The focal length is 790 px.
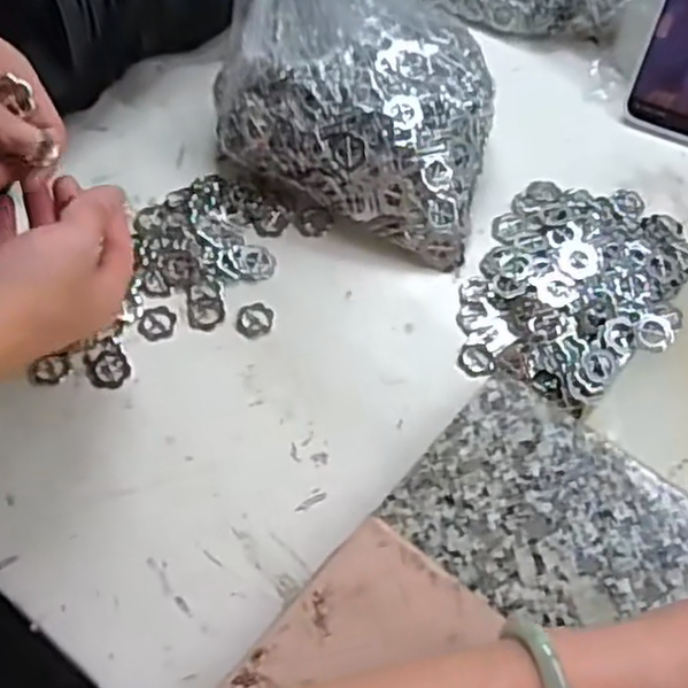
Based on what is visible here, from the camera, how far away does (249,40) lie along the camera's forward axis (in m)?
0.55

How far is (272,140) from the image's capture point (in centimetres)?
55.9

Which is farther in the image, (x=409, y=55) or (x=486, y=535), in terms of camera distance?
(x=409, y=55)

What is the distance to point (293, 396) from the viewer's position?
1.707 feet

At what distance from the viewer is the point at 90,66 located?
60.7 centimetres

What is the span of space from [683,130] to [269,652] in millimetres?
494

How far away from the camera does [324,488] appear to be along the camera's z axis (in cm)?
48.5

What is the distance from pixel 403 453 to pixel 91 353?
8.43 inches

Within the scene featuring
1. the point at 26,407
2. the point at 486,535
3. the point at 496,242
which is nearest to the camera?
the point at 486,535

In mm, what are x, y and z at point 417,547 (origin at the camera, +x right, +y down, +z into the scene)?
(42, 114, 437)

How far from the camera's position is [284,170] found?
0.56m

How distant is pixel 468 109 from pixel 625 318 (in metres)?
0.18

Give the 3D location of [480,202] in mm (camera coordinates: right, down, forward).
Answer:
(105, -106, 598)

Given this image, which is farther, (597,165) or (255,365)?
(597,165)

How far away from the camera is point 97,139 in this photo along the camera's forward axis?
0.63m

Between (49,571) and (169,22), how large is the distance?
404 millimetres

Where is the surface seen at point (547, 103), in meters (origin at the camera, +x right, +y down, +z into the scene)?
(0.165, -0.192, 0.634)

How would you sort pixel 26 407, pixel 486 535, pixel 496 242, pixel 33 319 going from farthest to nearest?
pixel 496 242, pixel 26 407, pixel 486 535, pixel 33 319

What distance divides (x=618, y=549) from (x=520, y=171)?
0.31 meters

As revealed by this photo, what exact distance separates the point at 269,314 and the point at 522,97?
27.9cm

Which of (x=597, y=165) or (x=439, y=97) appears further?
(x=597, y=165)

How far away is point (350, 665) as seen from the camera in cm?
40.8

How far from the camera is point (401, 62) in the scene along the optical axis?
21.86 inches
